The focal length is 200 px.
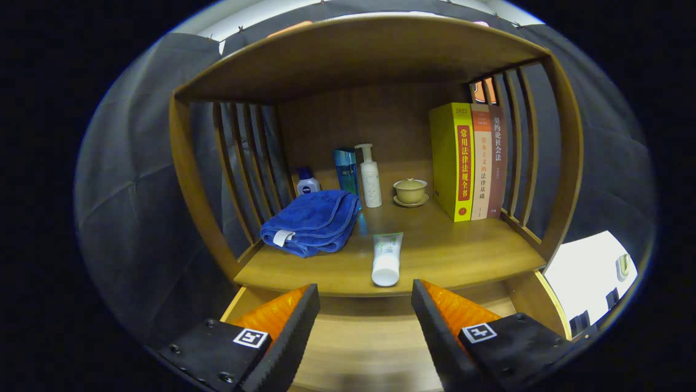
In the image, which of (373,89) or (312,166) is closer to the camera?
(373,89)

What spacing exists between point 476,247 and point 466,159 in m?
0.186

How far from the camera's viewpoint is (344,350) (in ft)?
0.803

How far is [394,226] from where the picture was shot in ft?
1.335

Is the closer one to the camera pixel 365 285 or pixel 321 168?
pixel 365 285

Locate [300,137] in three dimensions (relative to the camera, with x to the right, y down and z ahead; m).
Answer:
(-0.130, -0.182, 0.510)

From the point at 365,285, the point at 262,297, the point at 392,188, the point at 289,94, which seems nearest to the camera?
the point at 365,285

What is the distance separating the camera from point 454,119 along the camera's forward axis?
0.299 m

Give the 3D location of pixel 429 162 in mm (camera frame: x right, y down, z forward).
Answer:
(213, -105, 494)

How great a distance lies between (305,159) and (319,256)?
308 millimetres

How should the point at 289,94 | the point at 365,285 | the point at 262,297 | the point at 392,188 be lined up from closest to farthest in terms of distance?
the point at 365,285 → the point at 262,297 → the point at 289,94 → the point at 392,188

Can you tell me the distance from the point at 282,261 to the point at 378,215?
248 mm

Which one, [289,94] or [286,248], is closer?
[286,248]

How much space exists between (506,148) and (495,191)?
0.105 meters

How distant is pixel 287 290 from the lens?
0.887ft

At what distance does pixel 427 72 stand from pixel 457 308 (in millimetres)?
464

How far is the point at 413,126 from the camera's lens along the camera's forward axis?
1.523 ft

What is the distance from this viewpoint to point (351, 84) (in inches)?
16.25

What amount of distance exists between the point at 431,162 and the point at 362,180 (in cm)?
19.4

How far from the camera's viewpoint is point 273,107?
477mm

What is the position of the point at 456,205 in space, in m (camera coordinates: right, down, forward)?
(0.217, 0.020, 0.361)

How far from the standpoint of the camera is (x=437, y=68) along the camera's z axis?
0.951ft

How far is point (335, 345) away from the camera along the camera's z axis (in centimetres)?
25.8
